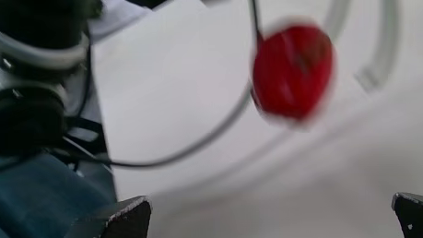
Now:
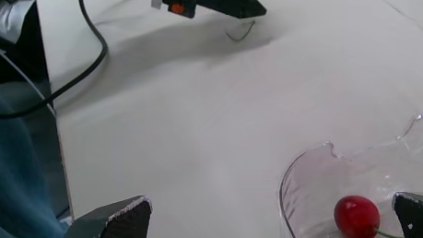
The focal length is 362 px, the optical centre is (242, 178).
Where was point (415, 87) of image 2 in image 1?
out of view
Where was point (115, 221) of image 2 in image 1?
on the gripper
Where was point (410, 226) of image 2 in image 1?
on the gripper
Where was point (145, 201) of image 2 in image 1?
on the gripper
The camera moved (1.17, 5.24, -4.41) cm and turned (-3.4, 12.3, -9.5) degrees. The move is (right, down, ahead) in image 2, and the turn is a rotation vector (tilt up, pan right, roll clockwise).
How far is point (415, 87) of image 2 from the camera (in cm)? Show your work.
Match in image 1: out of view, so can't triangulate
Estimated depth ≈ 34.4 cm
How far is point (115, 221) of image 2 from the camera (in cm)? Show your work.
Match in image 1: it moves with the camera, so can't triangulate
Estimated depth ≈ 7.5 cm
